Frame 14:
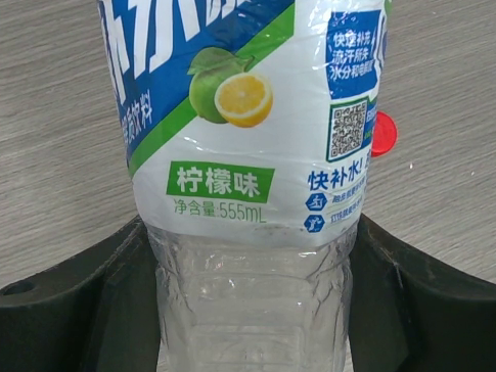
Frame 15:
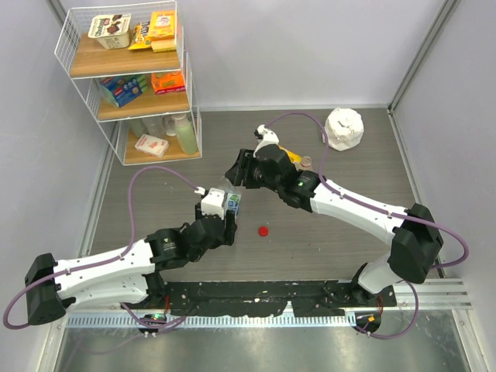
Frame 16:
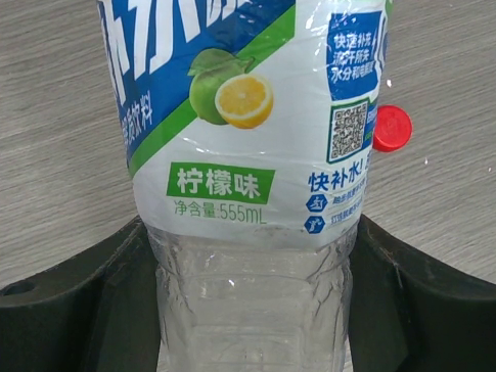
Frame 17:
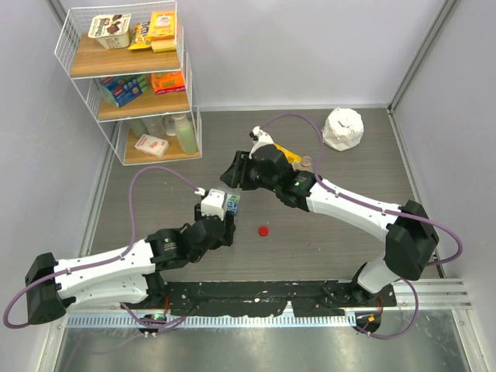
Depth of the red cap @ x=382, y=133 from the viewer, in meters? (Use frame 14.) approx. 0.276 metres
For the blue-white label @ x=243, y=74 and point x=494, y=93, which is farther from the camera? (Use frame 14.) point x=494, y=93
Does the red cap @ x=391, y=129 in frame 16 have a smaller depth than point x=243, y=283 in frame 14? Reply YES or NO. NO
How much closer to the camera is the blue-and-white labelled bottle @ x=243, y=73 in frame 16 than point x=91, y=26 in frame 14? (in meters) 0.190 metres
